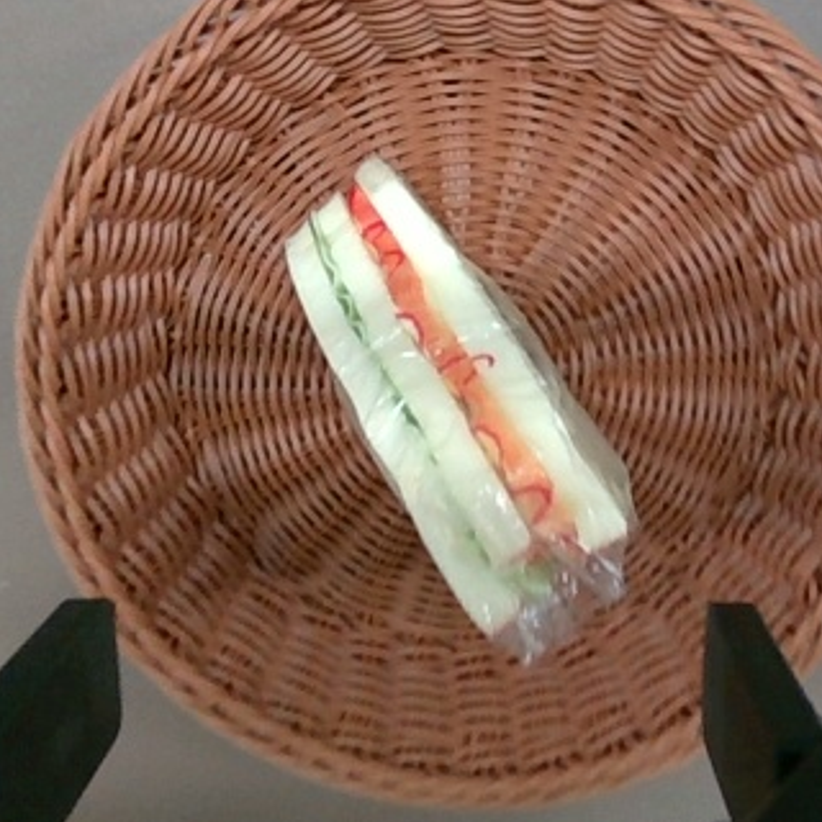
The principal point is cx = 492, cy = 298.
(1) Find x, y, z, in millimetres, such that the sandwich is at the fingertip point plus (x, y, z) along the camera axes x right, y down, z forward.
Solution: 2, -23, 109
